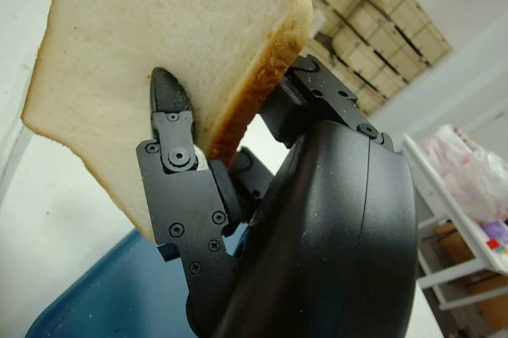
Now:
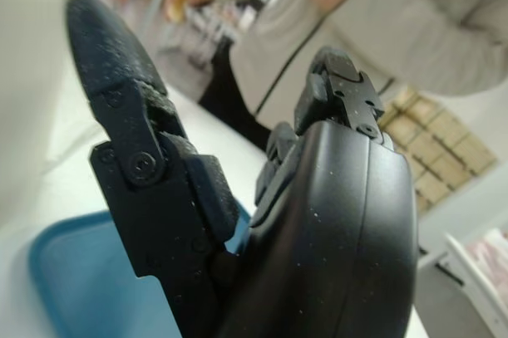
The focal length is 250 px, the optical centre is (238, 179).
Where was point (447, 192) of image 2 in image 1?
[402, 85]
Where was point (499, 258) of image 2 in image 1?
[448, 152]
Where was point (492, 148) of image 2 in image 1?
[449, 36]
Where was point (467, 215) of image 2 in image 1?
[417, 106]
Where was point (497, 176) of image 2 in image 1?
[449, 65]
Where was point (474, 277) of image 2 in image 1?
[424, 170]
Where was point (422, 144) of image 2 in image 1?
[384, 36]
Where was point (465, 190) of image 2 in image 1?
[418, 82]
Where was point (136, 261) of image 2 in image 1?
on the gripper
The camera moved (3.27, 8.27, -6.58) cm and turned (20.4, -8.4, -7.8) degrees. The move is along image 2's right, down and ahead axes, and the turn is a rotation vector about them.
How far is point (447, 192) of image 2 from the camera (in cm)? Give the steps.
Match in image 1: (402, 85)
Lens distortion: small
Corrected for the turn = (402, 85) rotated by (-20.4, 8.4, 7.8) degrees = (455, 199)
Shift in x = 455 − 447 = 8 px, too small to triangulate
Estimated depth ≈ 303.3 cm
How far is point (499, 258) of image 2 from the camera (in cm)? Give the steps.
Match in image 1: (448, 152)
Lens distortion: too large to triangulate
Estimated depth ≈ 116.6 cm
